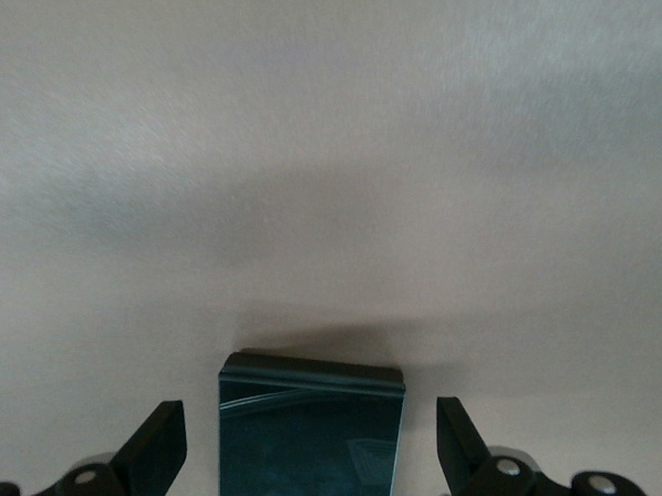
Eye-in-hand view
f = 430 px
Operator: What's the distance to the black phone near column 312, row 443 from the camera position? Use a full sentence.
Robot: The range from the camera to the black phone near column 312, row 443 is 0.160 m.
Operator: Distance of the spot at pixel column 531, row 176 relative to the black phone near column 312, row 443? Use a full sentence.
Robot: The spot at pixel column 531, row 176 lies at a distance from the black phone near column 312, row 443 of about 0.125 m.
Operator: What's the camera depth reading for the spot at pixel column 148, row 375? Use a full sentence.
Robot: The spot at pixel column 148, row 375 sits 0.178 m from the camera.
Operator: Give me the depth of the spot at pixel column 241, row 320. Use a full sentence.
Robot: The distance between the lens and the spot at pixel column 241, row 320 is 0.169 m.
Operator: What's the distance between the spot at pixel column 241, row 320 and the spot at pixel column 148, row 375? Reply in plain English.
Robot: Straight-line distance, the spot at pixel column 241, row 320 to the spot at pixel column 148, row 375: 0.048 m.
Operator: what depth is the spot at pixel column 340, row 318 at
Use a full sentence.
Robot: From the lens, the spot at pixel column 340, row 318 is about 0.166 m away.
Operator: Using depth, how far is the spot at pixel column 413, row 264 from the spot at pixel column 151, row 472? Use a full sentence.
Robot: A string stretched from the spot at pixel column 413, row 264 to the spot at pixel column 151, row 472 would measure 0.107 m.
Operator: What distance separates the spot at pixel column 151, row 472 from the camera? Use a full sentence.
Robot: In camera coordinates, the spot at pixel column 151, row 472 has a depth of 0.123 m.
